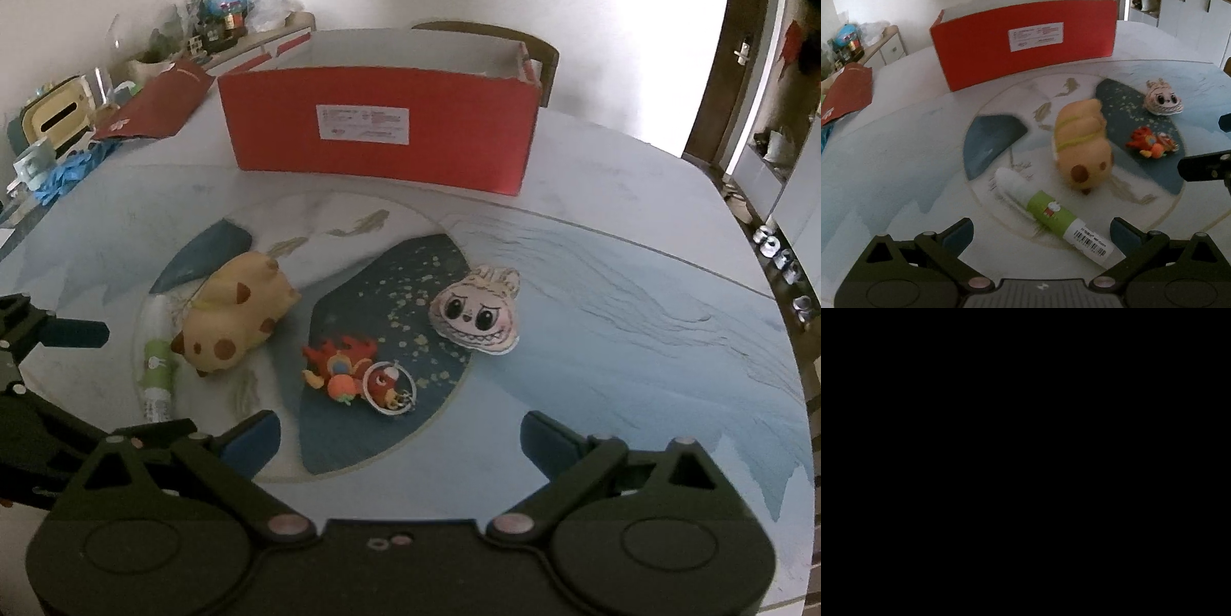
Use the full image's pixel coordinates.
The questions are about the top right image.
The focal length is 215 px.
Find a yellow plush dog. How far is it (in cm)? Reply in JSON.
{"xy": [1082, 147], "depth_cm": 15.8}
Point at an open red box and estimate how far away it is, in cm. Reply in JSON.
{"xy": [1024, 43], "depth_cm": 27.0}
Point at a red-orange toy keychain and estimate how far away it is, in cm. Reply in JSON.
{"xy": [1152, 146], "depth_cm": 18.7}
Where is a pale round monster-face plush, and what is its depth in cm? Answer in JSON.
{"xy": [1162, 100], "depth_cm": 21.8}
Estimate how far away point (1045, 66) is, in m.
0.311
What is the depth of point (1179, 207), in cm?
16.0
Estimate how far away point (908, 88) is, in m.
0.328
